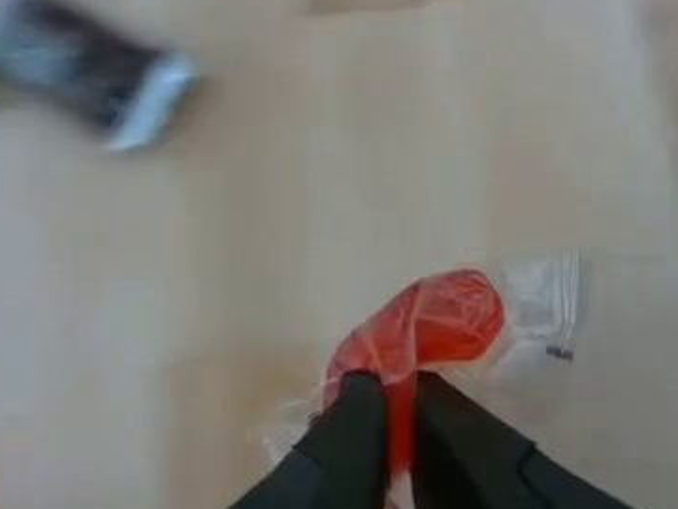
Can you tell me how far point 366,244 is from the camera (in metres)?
0.155

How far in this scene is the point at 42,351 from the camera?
0.524 feet

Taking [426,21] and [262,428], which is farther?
[426,21]

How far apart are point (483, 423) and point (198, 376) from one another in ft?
0.292

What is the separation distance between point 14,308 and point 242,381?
0.068 meters

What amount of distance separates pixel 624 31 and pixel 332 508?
0.150 m

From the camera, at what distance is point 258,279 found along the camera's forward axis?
156mm

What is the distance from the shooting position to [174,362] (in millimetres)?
153

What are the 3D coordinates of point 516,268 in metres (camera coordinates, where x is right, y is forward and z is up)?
(0.043, 0.147, -0.004)

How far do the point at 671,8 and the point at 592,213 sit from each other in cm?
6.0

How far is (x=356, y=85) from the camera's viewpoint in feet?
0.549

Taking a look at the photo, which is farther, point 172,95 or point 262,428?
point 172,95

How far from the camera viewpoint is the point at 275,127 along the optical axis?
0.550 feet

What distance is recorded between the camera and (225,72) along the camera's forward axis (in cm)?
17.5

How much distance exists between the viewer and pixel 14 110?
181 mm

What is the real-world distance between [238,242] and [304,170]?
2.6 centimetres

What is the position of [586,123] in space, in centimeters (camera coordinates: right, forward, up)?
(6.2, 15.5, 3.3)

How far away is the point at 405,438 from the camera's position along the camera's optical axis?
0.306 ft

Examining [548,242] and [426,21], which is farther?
[426,21]

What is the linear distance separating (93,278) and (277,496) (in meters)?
0.119

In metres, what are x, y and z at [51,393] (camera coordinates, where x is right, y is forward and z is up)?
(-0.075, 0.156, -0.036)
